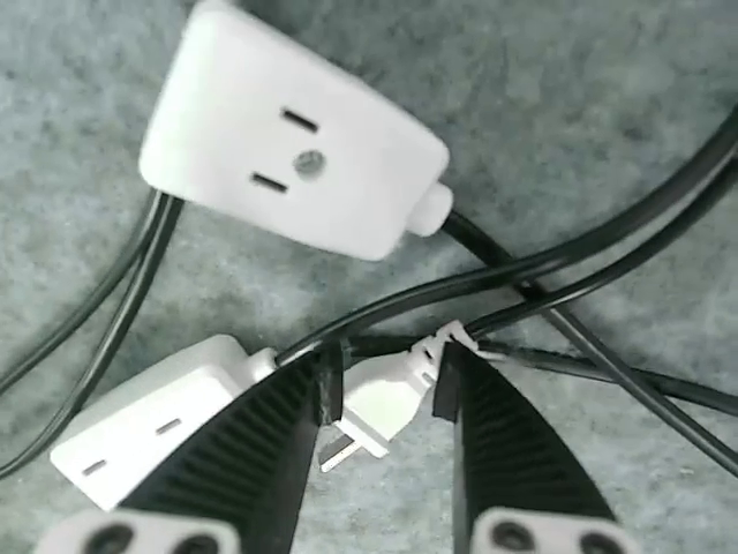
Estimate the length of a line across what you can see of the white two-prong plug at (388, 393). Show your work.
Actual span: about 2.0 cm
Edge pixels: (356, 365), (413, 416)
Apparent span = sqrt((413 - 356)^2 + (416 - 365)^2) = 76 px
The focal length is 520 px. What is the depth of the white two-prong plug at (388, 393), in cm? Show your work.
Distance = focal length * actual span / apparent span = 520 * 2.0 / 76 = 13.7 cm
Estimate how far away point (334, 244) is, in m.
0.100
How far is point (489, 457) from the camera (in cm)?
9.0
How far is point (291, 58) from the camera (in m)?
0.081
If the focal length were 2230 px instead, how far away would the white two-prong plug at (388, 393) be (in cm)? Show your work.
Distance = focal length * actual span / apparent span = 2230 * 2.0 / 76 = 58.7 cm
